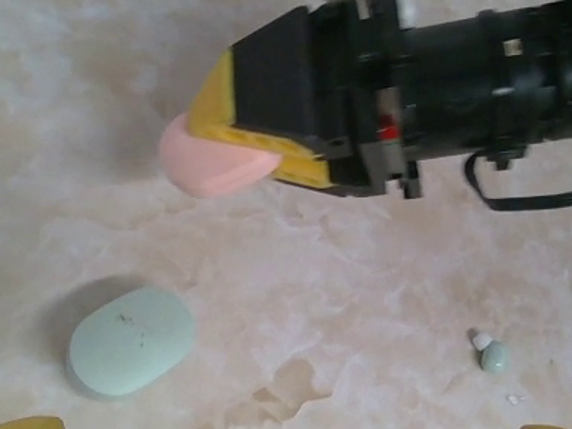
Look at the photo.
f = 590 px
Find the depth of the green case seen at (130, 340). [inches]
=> 10.1 in
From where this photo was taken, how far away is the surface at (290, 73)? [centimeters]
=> 23.6 cm
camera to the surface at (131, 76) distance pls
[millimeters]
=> 360 mm
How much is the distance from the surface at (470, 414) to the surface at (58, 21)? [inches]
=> 13.6 in
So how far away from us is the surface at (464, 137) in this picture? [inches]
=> 9.3 in
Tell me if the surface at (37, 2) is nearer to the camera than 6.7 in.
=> no
